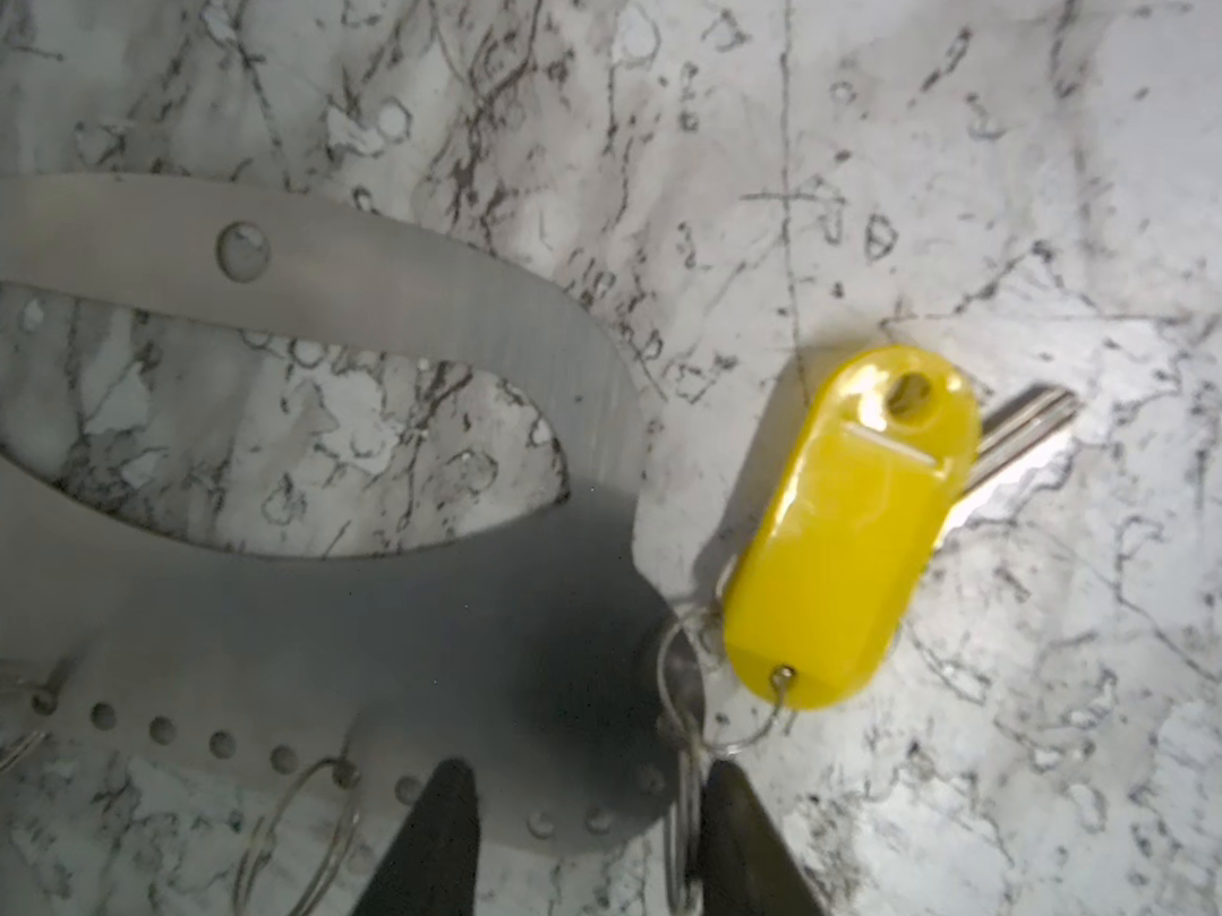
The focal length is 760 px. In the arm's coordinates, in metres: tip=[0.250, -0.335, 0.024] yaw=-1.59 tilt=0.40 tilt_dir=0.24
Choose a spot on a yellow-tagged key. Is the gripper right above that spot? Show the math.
Yellow-tagged key: at (831, 568)
Spot straight below the gripper: (586, 728)
Gap right in the picture ~ 0.033 m
Gap up in the picture ~ 0.026 m
Picture right, in the arm's axes = (cos(yaw), sin(yaw)) = (cos(-1.59), sin(-1.59)) = (-0.019, -1.000)
Picture up, in the arm's axes = (-sin(yaw), cos(yaw)) = (1.000, -0.019)
Move = gap right * picture right + gap up * picture up = 0.033 * (-0.019, -1.000) + 0.026 * (1.000, -0.019) = (0.025, -0.033) m
Target = tip + move = (0.250, -0.335) + (0.025, -0.033) = (0.275, -0.368) m
Distance to move = sqrt(0.025**2 + (-0.033)**2) = 0.041 m
Lined up (within 0.02 m)? 0.041 >= 0.02, so no
